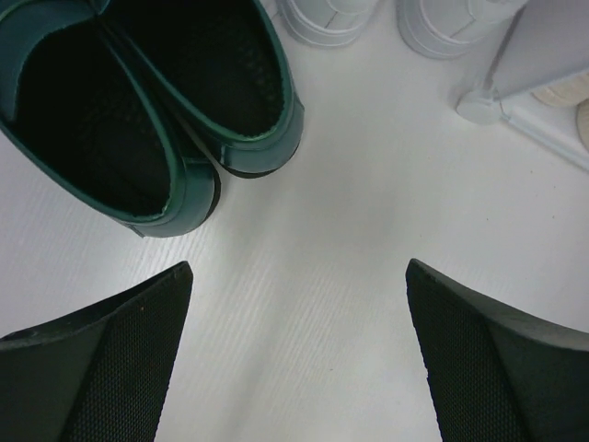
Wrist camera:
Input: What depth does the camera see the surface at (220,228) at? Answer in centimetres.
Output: 30.1 cm
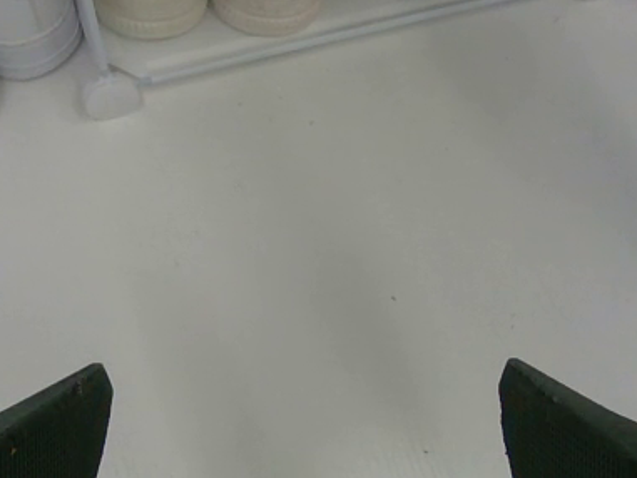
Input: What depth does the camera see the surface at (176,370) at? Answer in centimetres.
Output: 38.9 cm
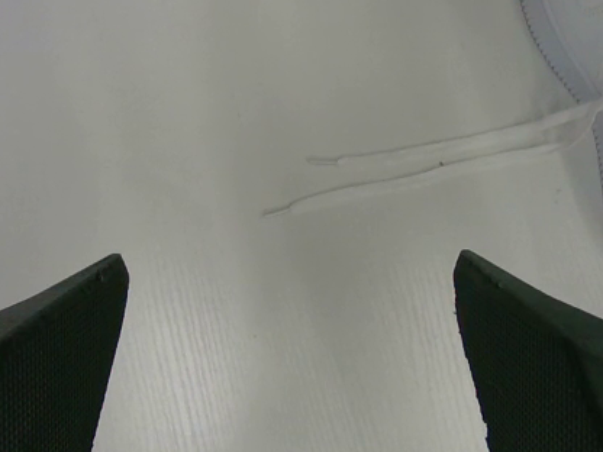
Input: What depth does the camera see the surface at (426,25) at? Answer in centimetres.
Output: 39.5 cm
